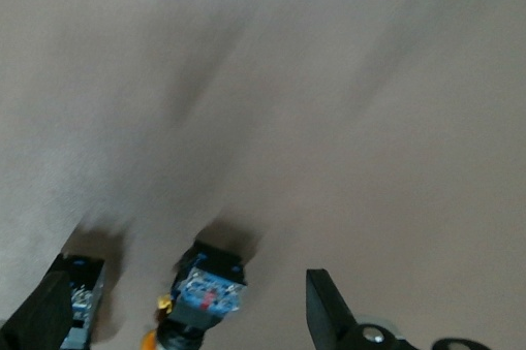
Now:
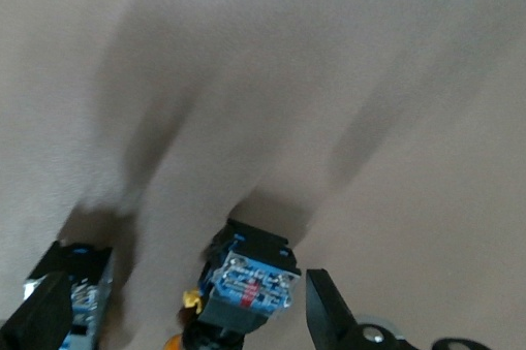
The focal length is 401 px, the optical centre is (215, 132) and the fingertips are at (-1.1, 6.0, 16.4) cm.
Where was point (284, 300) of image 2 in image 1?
[234, 305]
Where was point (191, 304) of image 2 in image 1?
[164, 305]
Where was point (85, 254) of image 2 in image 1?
[82, 265]
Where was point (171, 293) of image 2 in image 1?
[149, 297]
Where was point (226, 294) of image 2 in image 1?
[189, 299]
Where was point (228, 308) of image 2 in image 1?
[191, 310]
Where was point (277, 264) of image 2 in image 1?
[230, 277]
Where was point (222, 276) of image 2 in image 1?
[187, 285]
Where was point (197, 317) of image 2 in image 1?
[168, 316]
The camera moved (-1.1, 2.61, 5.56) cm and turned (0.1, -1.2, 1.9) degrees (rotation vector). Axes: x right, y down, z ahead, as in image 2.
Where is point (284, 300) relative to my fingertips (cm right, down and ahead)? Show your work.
Match in image 1: (234, 305)
Lens distortion: small
Without the rotation = (234, 305) rotated by (-0.1, 1.2, -1.9) degrees = (248, 305)
Disparity in x = 248 - 284 = -36 px
Pixels from centre = 248 - 215 = 33 px
Depth = (focal length * move right - pixels from centre * move ahead) / disparity = (401 * (-1.1) - 33 * 5.56) / (-36) = (-441.1 - 183.48) / (-36) = -624.58 / (-36) = 17.3 cm
Right of the camera = (x - centre x) * depth / focal length = (284 - 215) * 17.3 / 401 = 3.0 cm
Down from the camera = (y - centre y) * depth / focal length = (300 - 132) * 17.3 / 401 = 7.2 cm
Offset = (right, down, depth) - fingertips = (3.0, 7.2, 17.3) - (-1.1, 6.0, 16.4) = (4.1, 1.2, 0.9) cm
Would closing now pinch that exact spot? maybe
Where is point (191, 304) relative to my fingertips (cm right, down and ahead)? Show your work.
Match in image 1: (164, 305)
Lens distortion: small
Without the rotation = (164, 305) rotated by (-0.1, 1.2, -1.9) degrees = (178, 307)
Disparity in x = 178 - 191 = -13 px
Pixels from centre = 178 - 215 = -37 px
Depth = (focal length * move right - pixels from centre * move ahead) / disparity = (401 * (-1.1) - (-37) * 5.56) / (-13) = (-441.1 - (-205.72)) / (-13) = -235.38 / (-13) = 18.1 cm
Right of the camera = (x - centre x) * depth / focal length = (191 - 215) * 18.1 / 401 = -1.1 cm
Down from the camera = (y - centre y) * depth / focal length = (304 - 132) * 18.1 / 401 = 7.8 cm
Offset = (right, down, depth) - fingertips = (-1.1, 7.8, 18.1) - (-1.1, 6.0, 16.4) = (0.0, 1.8, 1.7) cm
Would closing now pinch that exact spot? no
